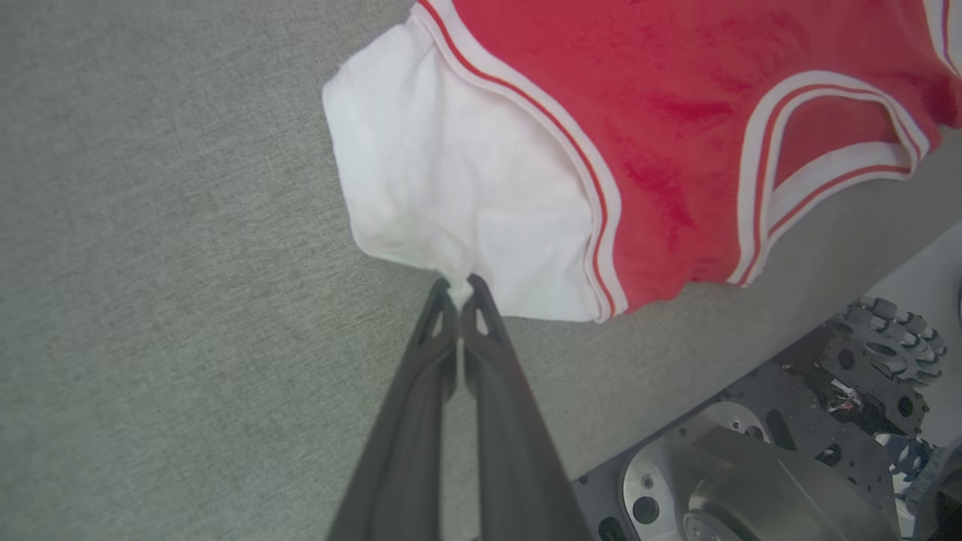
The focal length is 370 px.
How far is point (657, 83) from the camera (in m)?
0.17
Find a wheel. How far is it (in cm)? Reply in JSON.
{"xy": [887, 353], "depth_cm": 36.9}
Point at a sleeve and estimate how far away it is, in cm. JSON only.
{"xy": [451, 181], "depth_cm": 14.6}
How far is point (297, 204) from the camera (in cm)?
15.0
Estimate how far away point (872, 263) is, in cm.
20.9
